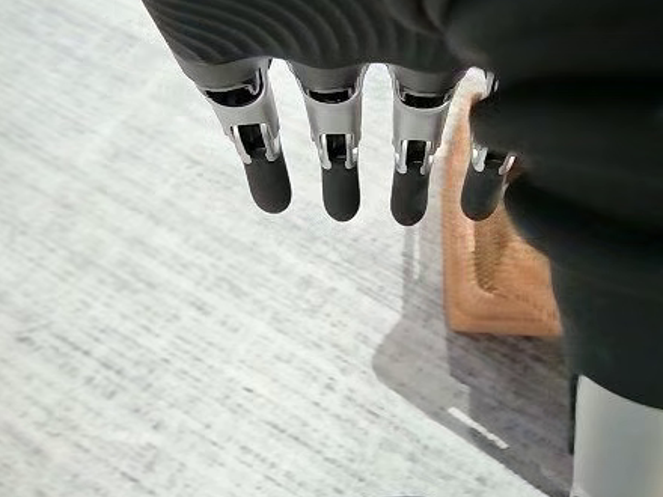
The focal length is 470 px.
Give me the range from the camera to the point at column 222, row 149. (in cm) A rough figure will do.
Roughly 69 centimetres.
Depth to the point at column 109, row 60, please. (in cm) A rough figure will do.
About 76 centimetres.
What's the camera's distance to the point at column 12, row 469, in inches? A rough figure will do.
It's roughly 20 inches from the lens.
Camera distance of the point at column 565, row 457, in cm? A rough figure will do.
Approximately 49 centimetres.
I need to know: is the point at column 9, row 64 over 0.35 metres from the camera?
Yes.
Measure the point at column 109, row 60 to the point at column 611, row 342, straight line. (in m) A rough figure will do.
0.83 metres or so.
